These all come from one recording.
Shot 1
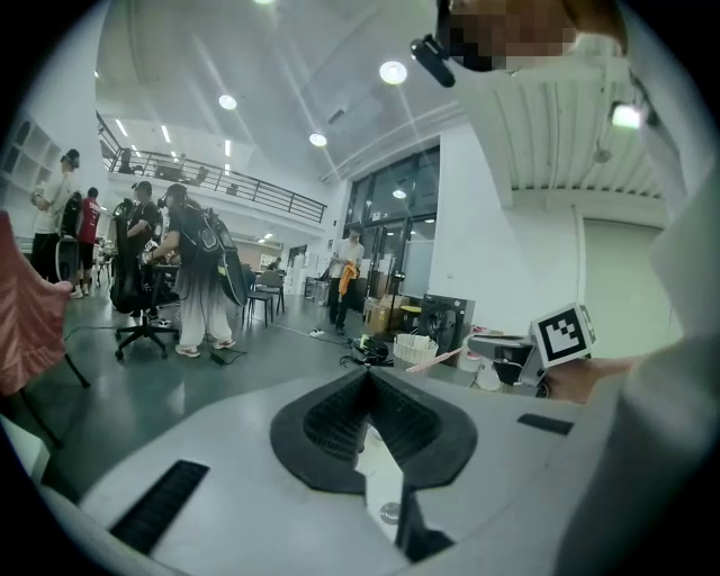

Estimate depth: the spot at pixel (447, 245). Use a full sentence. Measured from the camera, the spot at pixel (447, 245) is 2.76 meters away.
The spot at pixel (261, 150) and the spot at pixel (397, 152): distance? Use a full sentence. The straight-line distance between the spot at pixel (261, 150) and the spot at pixel (397, 152) is 4.58 meters.
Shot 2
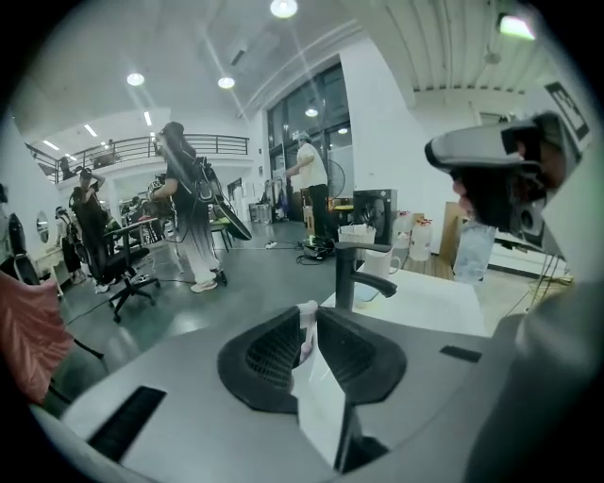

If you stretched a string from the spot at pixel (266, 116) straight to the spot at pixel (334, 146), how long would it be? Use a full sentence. The real-world distance between the spot at pixel (266, 116) and the spot at pixel (334, 146) is approximately 3.47 meters.
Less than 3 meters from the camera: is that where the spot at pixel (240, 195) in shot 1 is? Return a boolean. False
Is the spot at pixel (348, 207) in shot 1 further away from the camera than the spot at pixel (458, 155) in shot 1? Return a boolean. True
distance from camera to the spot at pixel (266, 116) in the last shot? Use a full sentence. The spot at pixel (266, 116) in the last shot lies at roughly 4.34 meters from the camera.
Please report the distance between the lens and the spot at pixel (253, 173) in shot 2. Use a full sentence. The range from the camera to the spot at pixel (253, 173) in shot 2 is 5.32 meters.
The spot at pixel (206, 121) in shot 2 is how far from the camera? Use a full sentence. The spot at pixel (206, 121) in shot 2 lies at roughly 3.79 meters from the camera.
